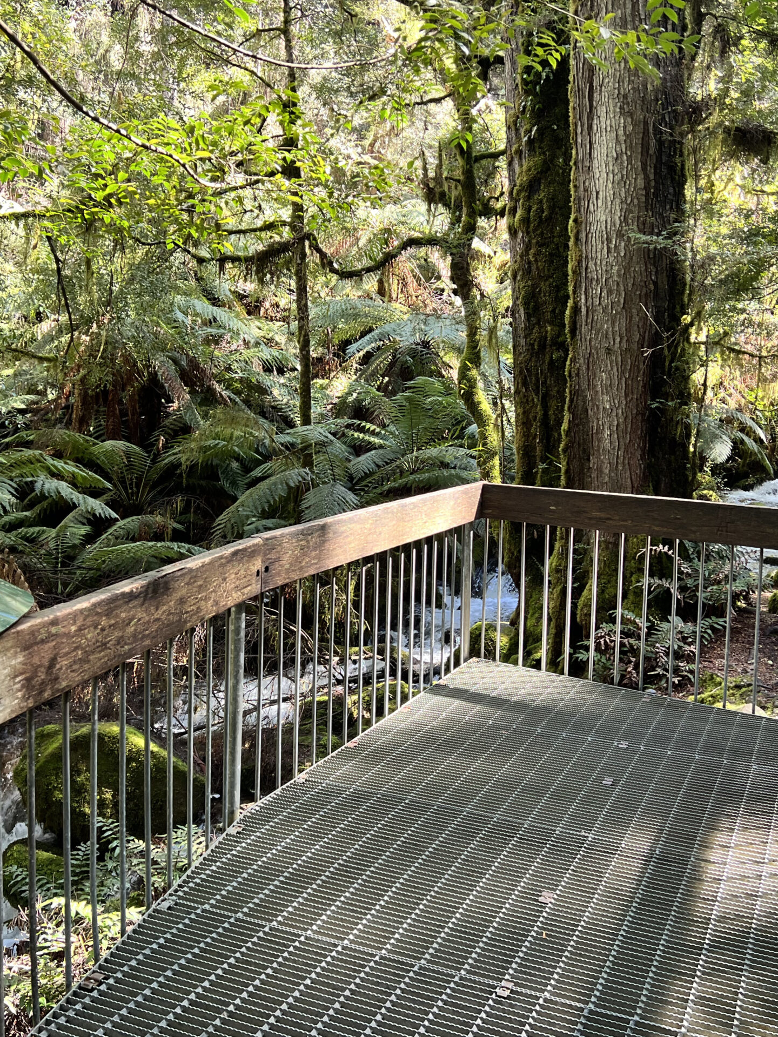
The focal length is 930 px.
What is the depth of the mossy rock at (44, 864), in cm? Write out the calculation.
Endpoints: (3, 861), (62, 861)
True size ≈ 31.6 cm
Size in pixels = 62 − 3 = 59 px
Depth = focal length × true size ÷ size in pixels = 930 × 31.6 ÷ 59 = 498.1 cm
